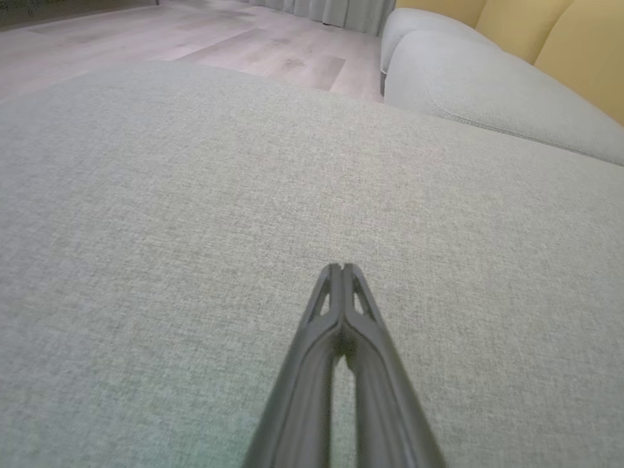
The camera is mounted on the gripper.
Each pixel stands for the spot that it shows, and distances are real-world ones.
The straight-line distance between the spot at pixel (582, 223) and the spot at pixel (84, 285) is 32 cm.
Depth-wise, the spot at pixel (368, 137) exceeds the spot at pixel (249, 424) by 17 cm.
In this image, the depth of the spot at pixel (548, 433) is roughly 12 cm.
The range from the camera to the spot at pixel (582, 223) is 22 cm.
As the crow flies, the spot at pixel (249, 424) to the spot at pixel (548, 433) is 12 cm.
